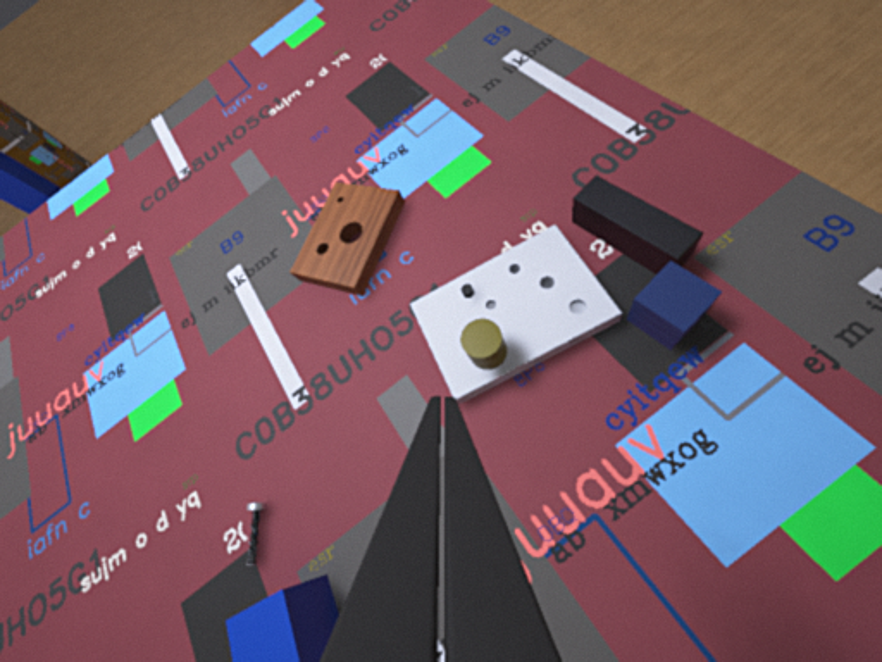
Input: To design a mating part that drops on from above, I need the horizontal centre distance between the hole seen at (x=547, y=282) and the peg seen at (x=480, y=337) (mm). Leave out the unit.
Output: 59
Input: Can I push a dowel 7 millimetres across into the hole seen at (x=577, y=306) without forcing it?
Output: yes
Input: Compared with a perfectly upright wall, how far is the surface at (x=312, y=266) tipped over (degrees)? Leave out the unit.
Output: 89
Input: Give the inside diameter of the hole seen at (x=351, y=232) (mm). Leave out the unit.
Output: 20
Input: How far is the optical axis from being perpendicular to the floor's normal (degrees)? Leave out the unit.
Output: 63
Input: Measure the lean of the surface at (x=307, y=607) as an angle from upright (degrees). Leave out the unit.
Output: 0
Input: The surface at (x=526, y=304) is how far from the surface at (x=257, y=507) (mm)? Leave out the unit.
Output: 216
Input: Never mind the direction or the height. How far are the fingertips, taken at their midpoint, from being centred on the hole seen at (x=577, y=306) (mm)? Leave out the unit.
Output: 98
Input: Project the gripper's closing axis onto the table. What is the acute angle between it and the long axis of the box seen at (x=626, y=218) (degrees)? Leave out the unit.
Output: 47
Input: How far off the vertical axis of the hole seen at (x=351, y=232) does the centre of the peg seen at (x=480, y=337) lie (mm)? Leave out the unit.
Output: 149
